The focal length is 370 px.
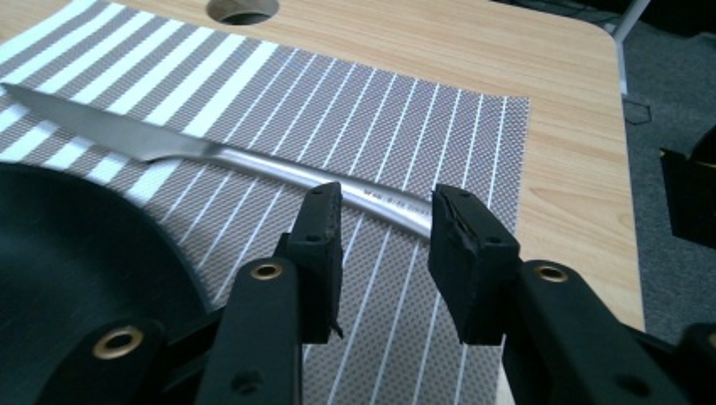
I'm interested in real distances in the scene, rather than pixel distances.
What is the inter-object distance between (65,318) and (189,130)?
9.9 cm

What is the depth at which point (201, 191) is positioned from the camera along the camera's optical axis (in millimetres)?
161

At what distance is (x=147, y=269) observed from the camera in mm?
115

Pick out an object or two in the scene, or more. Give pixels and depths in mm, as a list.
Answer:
- striped placemat [406, 108]: 199 mm
- knife [210, 156]: 168 mm

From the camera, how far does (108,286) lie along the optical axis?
0.118 m

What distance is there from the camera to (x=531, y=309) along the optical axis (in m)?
0.063

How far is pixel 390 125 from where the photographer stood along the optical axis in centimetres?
19.0

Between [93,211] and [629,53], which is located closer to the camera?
[93,211]

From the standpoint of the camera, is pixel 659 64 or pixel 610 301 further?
pixel 659 64

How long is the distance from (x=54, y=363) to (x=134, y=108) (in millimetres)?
128

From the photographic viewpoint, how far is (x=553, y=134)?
0.193 meters

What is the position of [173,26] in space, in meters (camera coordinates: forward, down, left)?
(0.236, -0.114, 0.119)

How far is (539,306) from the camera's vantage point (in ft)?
0.201

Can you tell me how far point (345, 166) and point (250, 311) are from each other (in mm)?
121

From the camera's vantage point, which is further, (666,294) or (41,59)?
(666,294)

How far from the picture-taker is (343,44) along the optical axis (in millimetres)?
232

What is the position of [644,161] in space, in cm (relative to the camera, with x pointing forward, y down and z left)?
(108.3, -12.3, -85.5)
